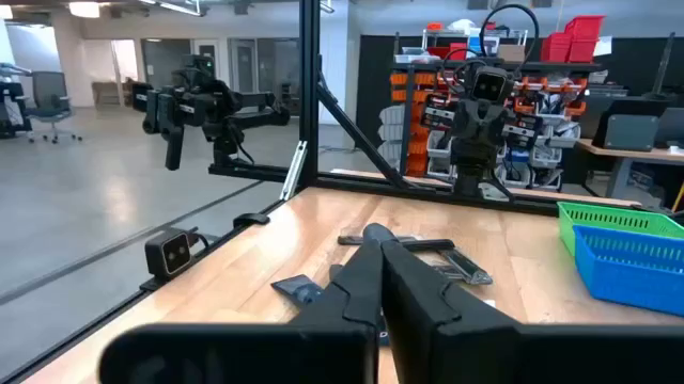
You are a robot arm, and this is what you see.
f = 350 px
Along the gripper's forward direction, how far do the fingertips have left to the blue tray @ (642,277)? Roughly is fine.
23 centimeters
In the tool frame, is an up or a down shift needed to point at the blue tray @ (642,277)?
down
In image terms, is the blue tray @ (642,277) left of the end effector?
no
